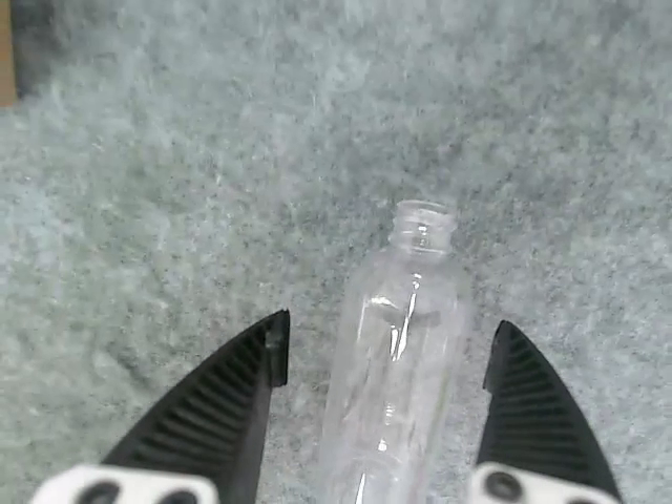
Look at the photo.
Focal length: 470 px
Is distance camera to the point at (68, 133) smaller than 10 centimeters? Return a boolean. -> False
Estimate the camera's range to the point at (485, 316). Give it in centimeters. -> The point at (485, 316) sits about 18.4 centimeters away.
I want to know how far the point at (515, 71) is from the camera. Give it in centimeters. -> Maybe 15.7 centimeters.
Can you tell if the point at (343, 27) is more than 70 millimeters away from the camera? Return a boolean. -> True
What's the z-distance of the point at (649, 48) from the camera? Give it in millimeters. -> About 157 millimeters.
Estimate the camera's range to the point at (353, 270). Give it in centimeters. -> The depth is 17.4 centimeters.
